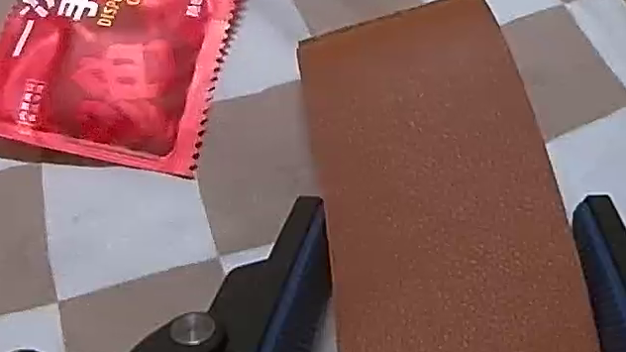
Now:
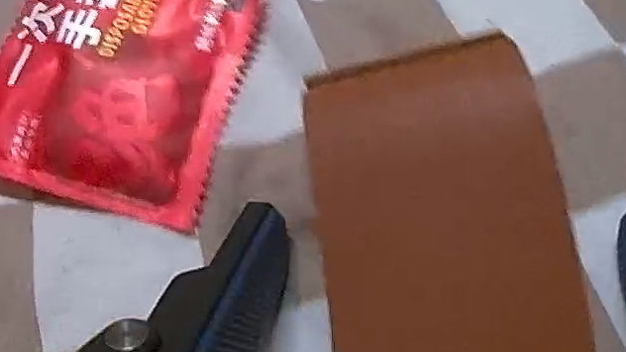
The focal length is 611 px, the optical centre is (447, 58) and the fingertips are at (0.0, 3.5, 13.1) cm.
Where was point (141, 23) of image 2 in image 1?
out of view
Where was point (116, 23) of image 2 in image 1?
out of view
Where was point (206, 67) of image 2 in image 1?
[197, 32]
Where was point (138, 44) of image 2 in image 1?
[132, 14]
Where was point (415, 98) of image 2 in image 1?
[401, 52]
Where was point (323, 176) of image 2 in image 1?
[318, 124]
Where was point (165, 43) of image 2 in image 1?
[158, 12]
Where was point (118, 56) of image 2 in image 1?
[115, 25]
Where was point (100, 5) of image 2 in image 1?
out of view
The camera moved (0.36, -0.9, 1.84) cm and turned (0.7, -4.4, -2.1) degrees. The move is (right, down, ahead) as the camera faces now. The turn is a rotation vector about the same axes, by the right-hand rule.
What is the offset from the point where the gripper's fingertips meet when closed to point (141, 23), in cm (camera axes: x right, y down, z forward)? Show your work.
In image 1: out of view, so can't triangulate
Depth: about 13.7 cm
Right of the camera: about -7.6 cm
Down from the camera: about -0.9 cm
From the fingertips = (right, down, depth) - fingertips = (-7.6, -0.9, 13.7) - (0.0, 3.5, 13.1) = (-7.6, -4.4, 0.6) cm
Between the fingers? no
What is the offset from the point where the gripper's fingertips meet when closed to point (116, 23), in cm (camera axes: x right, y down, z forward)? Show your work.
In image 1: out of view, so can't triangulate
Depth: about 13.6 cm
Right of the camera: about -8.3 cm
Down from the camera: about -0.9 cm
From the fingertips = (right, down, depth) - fingertips = (-8.3, -0.9, 13.6) - (0.0, 3.5, 13.1) = (-8.3, -4.4, 0.5) cm
Between the fingers? no
